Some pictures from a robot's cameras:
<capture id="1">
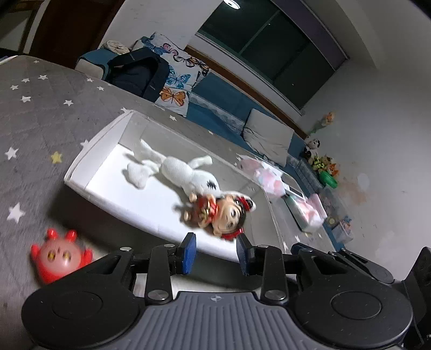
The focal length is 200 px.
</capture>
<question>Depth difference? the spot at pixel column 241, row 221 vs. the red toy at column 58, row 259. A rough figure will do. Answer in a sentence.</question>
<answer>The distance from the camera to the spot at pixel column 241, row 221 exceeds that to the red toy at column 58, row 259 by 19 cm.</answer>
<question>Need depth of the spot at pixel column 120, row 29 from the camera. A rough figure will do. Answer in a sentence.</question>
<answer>The spot at pixel column 120, row 29 appears at a camera distance of 123 cm.</answer>
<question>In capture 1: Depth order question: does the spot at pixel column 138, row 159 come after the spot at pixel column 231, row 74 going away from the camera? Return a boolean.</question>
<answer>false</answer>
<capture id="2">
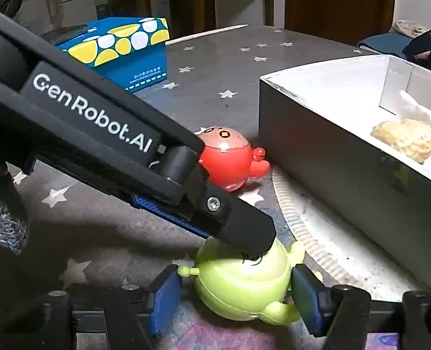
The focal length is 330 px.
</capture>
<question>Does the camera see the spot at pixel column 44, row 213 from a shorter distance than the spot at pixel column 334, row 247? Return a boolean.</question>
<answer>false</answer>
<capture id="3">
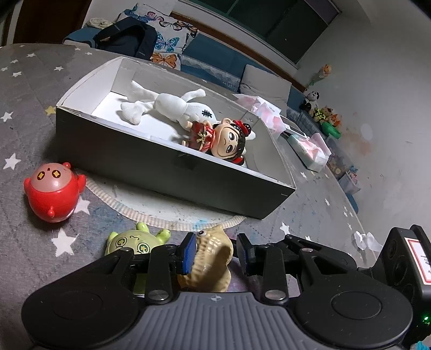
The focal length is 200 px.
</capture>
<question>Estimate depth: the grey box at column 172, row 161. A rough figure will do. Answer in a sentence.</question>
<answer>The range from the camera to the grey box at column 172, row 161 is 18 cm.</answer>
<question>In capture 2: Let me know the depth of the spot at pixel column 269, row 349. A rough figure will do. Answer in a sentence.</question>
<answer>Looking through the camera, the spot at pixel column 269, row 349 is about 15 cm away.</answer>
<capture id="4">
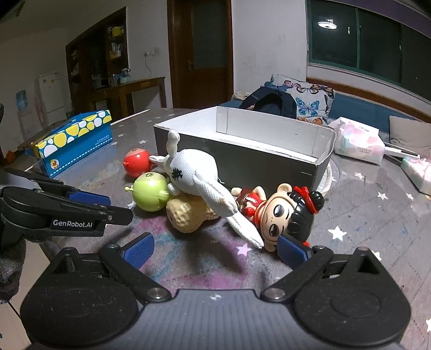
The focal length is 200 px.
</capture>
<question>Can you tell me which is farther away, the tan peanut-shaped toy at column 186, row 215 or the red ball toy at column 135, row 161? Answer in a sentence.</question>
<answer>Ranking the tan peanut-shaped toy at column 186, row 215 and the red ball toy at column 135, row 161 by depth, the farther comes out as the red ball toy.</answer>
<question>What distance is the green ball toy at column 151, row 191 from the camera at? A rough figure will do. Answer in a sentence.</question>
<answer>Along the camera's viewing axis, the green ball toy at column 151, row 191 is 22 cm out.</answer>
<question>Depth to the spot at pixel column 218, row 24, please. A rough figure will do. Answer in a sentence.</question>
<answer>The camera depth at the spot at pixel column 218, row 24 is 186 cm.</answer>
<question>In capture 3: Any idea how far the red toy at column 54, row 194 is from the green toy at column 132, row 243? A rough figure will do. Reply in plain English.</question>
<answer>Straight-line distance, the red toy at column 54, row 194 to the green toy at column 132, row 243: 7 cm.</answer>
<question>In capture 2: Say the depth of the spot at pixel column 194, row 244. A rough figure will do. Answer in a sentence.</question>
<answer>The photo places the spot at pixel column 194, row 244 at a depth of 22 cm.</answer>
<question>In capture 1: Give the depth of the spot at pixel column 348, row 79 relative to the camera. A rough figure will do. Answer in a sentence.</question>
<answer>By my estimate, the spot at pixel column 348, row 79 is 221 cm from the camera.</answer>
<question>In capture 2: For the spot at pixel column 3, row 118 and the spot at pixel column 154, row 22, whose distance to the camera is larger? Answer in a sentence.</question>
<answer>Comparing how far the spot at pixel column 3, row 118 and the spot at pixel column 154, row 22 are from the camera, the farther is the spot at pixel column 154, row 22.</answer>
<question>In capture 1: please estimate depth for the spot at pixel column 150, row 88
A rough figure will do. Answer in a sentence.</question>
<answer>Seen from the camera, the spot at pixel column 150, row 88 lies at a depth of 108 cm.</answer>
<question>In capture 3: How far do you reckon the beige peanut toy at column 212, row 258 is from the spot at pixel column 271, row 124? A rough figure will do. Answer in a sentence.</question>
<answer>The distance of the beige peanut toy at column 212, row 258 from the spot at pixel column 271, row 124 is about 40 cm.</answer>
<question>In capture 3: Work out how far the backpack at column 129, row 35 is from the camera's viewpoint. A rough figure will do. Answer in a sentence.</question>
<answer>The camera is separated from the backpack at column 129, row 35 by 85 cm.</answer>
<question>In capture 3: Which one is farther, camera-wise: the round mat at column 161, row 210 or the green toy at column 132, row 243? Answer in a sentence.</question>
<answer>Ranking the round mat at column 161, row 210 and the green toy at column 132, row 243 by depth, the farther comes out as the round mat.</answer>
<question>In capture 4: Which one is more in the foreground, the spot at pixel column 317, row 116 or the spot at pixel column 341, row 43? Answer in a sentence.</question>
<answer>Between the spot at pixel column 317, row 116 and the spot at pixel column 341, row 43, the one closer to the camera is the spot at pixel column 317, row 116.</answer>
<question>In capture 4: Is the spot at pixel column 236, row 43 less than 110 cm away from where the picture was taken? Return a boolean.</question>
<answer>false</answer>
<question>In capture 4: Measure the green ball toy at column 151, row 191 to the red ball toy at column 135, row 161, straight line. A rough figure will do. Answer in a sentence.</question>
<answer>The segment joining the green ball toy at column 151, row 191 and the red ball toy at column 135, row 161 has a length of 10 cm.</answer>
